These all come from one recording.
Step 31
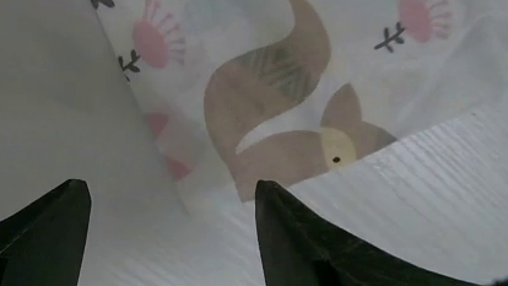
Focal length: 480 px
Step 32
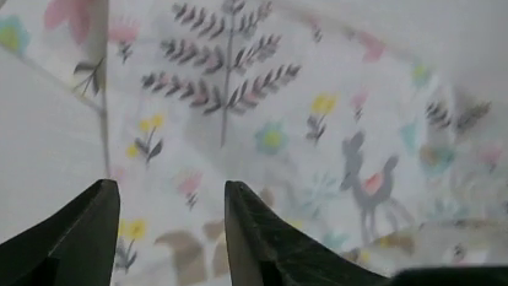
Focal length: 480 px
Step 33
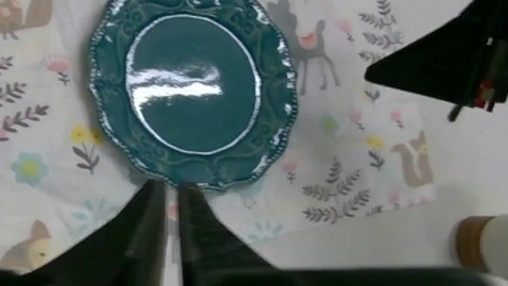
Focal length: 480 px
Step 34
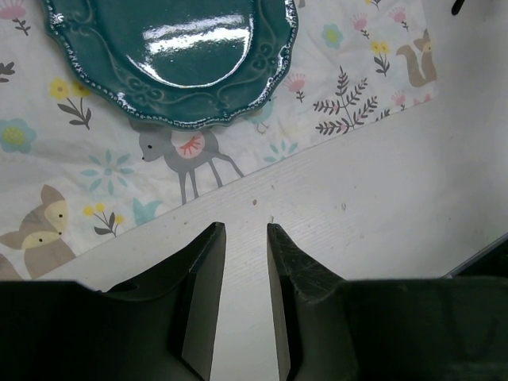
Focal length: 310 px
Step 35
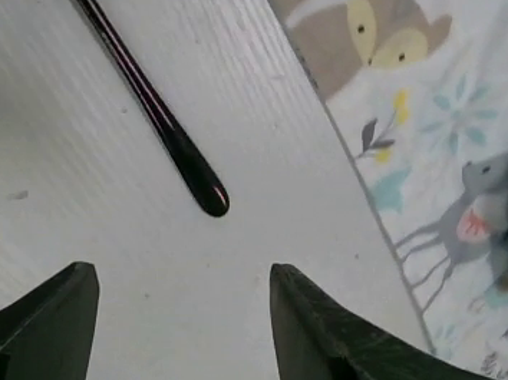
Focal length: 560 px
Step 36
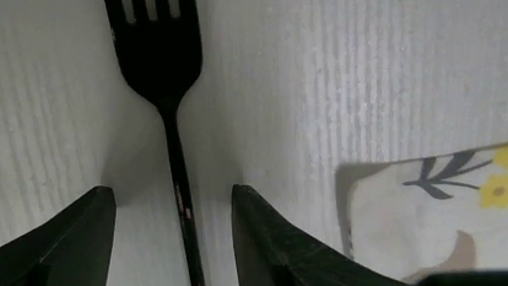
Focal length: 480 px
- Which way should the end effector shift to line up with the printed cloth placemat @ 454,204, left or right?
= right
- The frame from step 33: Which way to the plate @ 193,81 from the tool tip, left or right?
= right
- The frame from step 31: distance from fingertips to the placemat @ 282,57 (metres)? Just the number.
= 0.064
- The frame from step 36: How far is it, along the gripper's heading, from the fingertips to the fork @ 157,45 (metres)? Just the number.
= 0.020
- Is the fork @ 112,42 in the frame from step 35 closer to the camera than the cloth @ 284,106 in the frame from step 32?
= Yes
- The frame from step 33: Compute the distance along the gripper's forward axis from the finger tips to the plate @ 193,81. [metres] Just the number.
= 0.235
